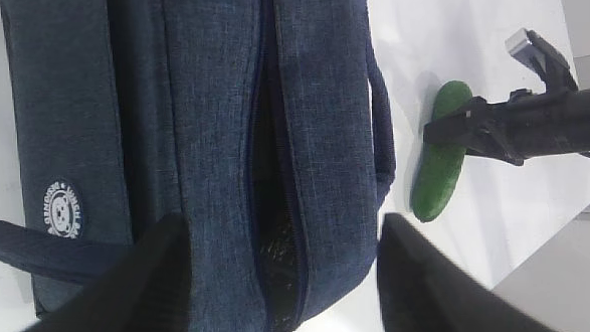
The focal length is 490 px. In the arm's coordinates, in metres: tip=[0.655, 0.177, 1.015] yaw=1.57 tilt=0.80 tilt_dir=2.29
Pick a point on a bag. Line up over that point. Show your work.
Bag: pixel (192, 61)
Where the gripper would land: (38, 203)
Gap right in the picture ≈ 0.007 m
Gap up in the picture ≈ 0.060 m
Picture right, in the arm's axes = (cos(yaw), sin(yaw)) = (cos(1.57), sin(1.57)) = (0.001, 1.000)
Picture up, in the arm's axes = (-sin(yaw), cos(yaw)) = (-1.000, 0.001)
Move = gap right × picture right + gap up × picture up = 0.007 × (0.001, 1.000) + 0.060 × (-1.000, 0.001) = (-0.060, 0.007) m
Goal = tip + move = (0.655, 0.177) + (-0.060, 0.007) = (0.595, 0.184) m
Distance to move = √((-0.060)² + 0.007²) = 0.060 m
Lined up already (within 0.02 m)? 0.060 ≥ 0.02, so no
